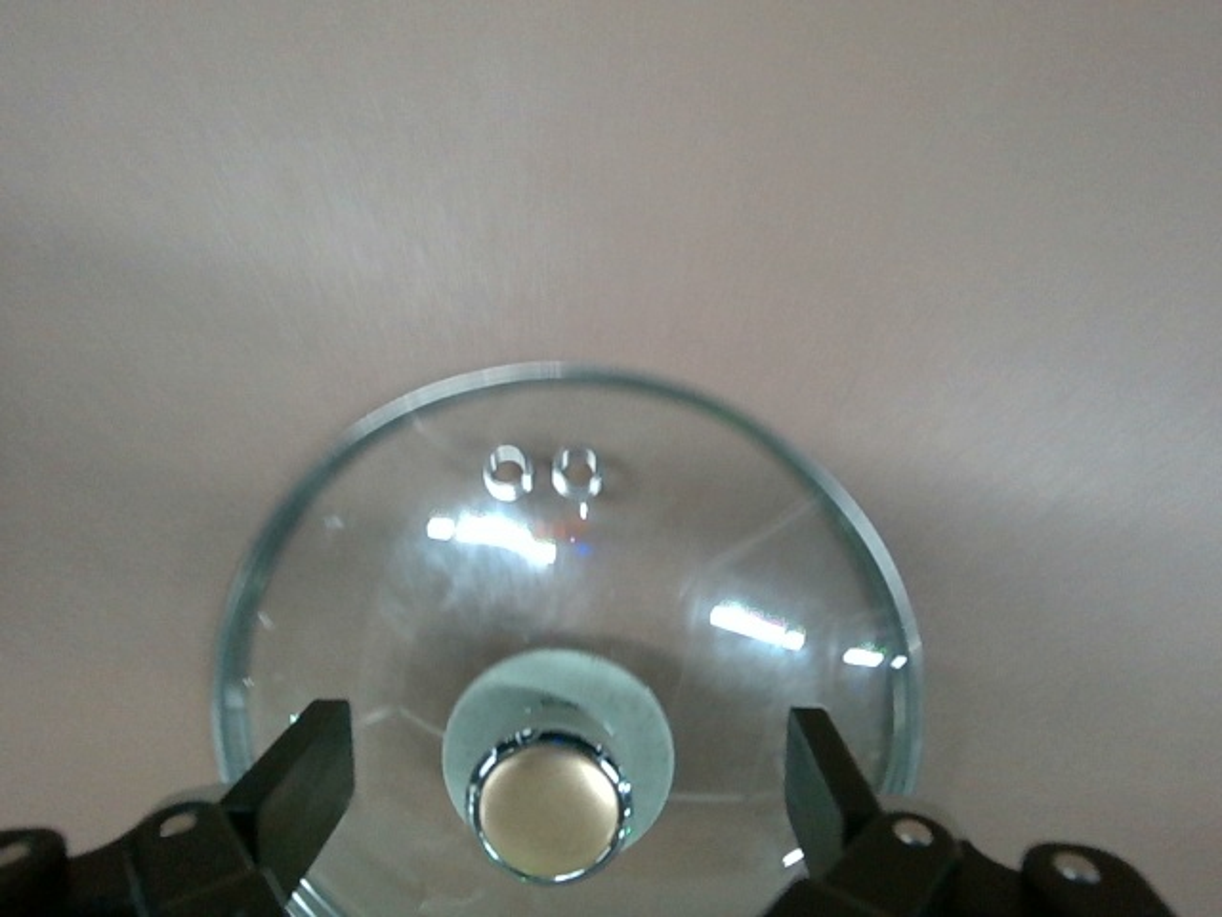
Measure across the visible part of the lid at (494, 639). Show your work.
True size ≈ 23.9 cm
Edges: (222, 639), (917, 639)
Apparent size = 917 - 222 = 695 px
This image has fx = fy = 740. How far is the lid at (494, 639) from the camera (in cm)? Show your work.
Depth = focal length · true size / apparent size = 740 · 23.9 / 695 = 25.4 cm
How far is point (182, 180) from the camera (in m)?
0.23
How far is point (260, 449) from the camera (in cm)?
24.6
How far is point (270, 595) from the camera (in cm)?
25.2
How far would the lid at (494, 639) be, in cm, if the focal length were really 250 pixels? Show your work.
Depth = focal length · true size / apparent size = 250 · 23.9 / 695 = 8.6 cm
